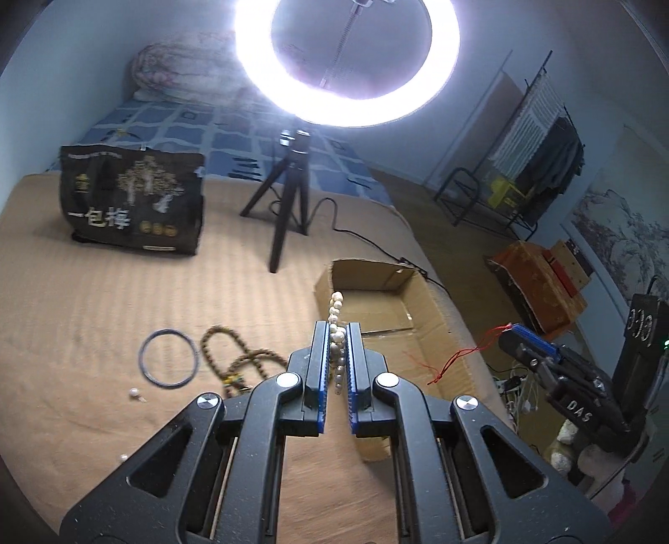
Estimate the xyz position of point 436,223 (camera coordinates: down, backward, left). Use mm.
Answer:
(-277, -1654, -691)

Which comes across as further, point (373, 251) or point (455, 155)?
point (455, 155)

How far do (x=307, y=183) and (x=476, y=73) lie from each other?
1961mm

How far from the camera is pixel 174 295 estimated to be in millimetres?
278

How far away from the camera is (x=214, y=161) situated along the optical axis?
1.755 ft

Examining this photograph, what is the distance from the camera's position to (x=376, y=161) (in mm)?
1835

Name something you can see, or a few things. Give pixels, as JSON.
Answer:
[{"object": "pearl necklace", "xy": [333, 318]}, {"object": "lit ring light", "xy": [347, 63]}]

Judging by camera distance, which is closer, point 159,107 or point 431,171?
point 159,107

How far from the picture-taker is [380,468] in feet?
0.753

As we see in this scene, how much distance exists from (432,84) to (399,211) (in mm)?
1323

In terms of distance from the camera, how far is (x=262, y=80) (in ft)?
0.756

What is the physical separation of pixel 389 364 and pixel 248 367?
0.190m

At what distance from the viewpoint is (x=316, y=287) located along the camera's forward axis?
0.371 metres

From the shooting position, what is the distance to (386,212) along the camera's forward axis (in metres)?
0.669

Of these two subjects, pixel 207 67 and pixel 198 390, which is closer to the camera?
pixel 198 390

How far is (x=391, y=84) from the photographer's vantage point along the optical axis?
250 mm

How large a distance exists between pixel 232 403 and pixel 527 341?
0.647 feet

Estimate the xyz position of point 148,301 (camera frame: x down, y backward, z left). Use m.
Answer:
(0.046, -0.256, 0.231)
